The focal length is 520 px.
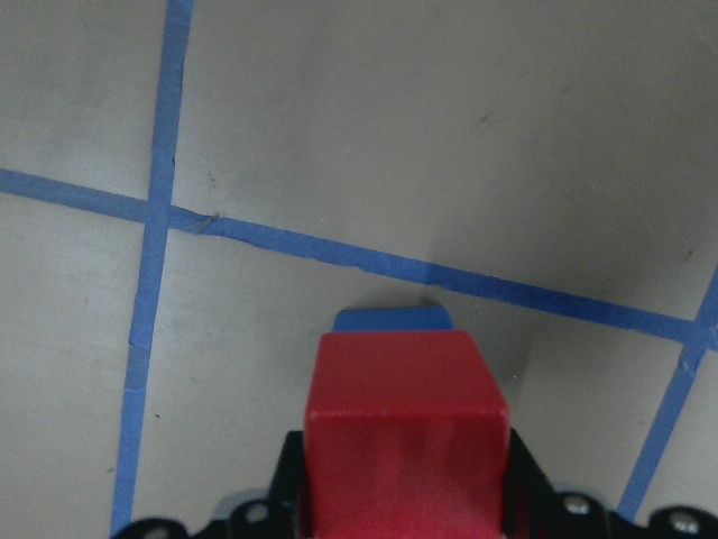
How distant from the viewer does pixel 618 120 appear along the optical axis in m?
0.201

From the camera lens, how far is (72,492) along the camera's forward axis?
0.257m

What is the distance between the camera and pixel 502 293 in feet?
0.725

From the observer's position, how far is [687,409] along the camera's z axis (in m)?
0.231

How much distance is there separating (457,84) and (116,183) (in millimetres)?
144

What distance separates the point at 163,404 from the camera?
0.794 ft

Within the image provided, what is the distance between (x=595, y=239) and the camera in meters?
0.213

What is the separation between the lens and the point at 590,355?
0.226 m

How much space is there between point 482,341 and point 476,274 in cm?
3.1

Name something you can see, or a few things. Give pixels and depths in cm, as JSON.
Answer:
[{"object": "red block", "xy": [404, 427], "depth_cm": 13.1}, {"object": "blue block", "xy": [387, 320], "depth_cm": 21.2}]

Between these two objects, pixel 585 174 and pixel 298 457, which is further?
pixel 585 174

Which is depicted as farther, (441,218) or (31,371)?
(31,371)

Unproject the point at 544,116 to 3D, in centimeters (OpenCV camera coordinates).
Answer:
(7.1, -5.9, 20.2)

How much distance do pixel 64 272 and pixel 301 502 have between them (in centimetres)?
16.2

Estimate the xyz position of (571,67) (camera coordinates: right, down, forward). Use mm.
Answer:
(80, -76, 197)

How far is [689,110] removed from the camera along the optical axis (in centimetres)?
19.9

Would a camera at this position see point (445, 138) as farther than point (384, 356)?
Yes

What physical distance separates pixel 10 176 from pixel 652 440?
0.994 ft
